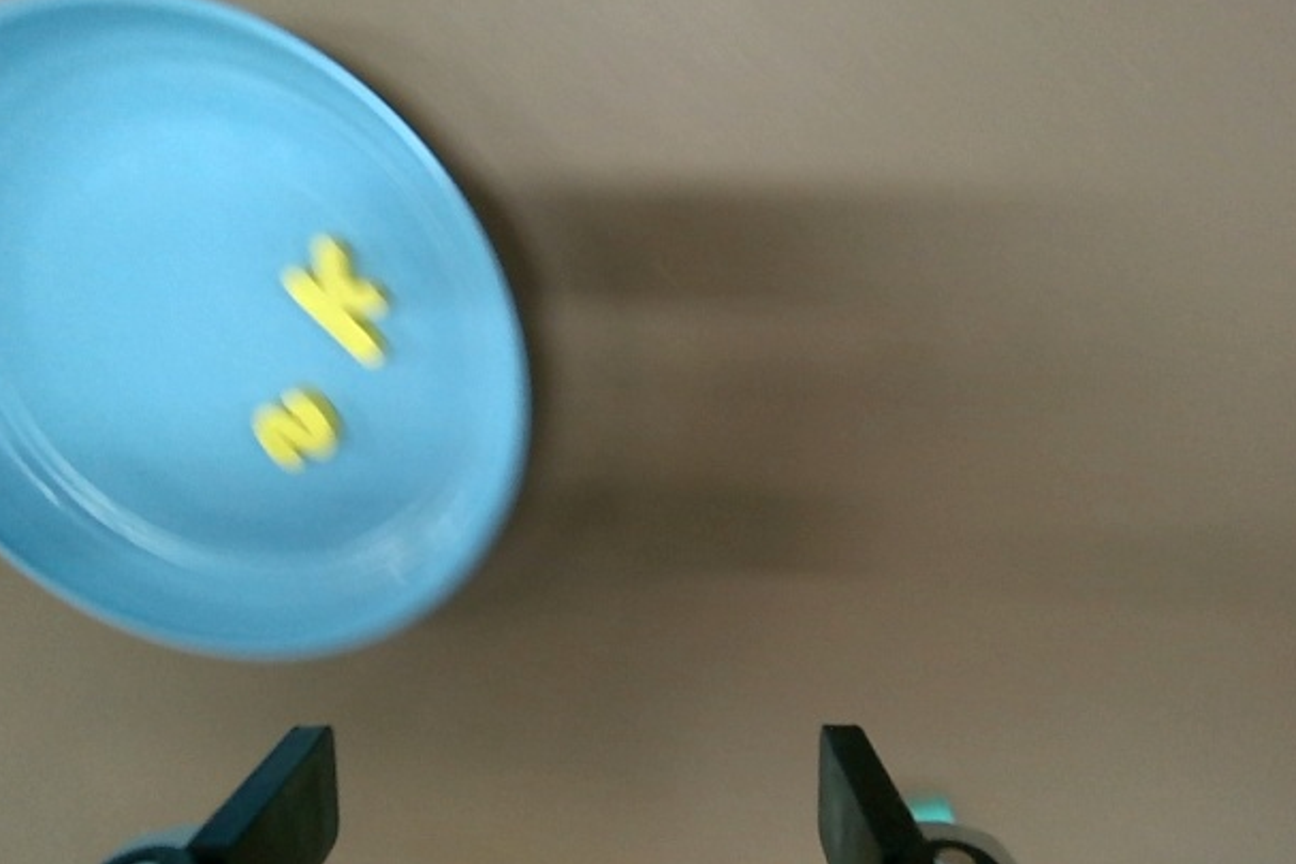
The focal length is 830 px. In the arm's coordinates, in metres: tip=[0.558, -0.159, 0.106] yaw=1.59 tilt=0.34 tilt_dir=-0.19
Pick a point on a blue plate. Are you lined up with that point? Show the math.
Blue plate: pixel (159, 154)
Going straight down, the gripper lands at: (623, 483)
Offset right in the picture: about -0.128 m
Offset up in the picture: about 0.104 m
Picture right, in the arm's axes = (cos(yaw), sin(yaw)) = (cos(1.59), sin(1.59)) = (-0.019, 1.000)
Picture up, in the arm's axes = (-sin(yaw), cos(yaw)) = (-1.000, -0.019)
Move = offset right * picture right + offset up * picture up = -0.128 * (-0.019, 1.000) + 0.104 * (-1.000, -0.019) = (-0.102, -0.130) m
Target = tip + move = (0.558, -0.159) + (-0.102, -0.130) = (0.456, -0.289) m
Distance to move = sqrt((-0.102)^2 + (-0.130)^2) = 0.165 m
Lined up (within 0.02 m)? 0.165 >= 0.02, so no
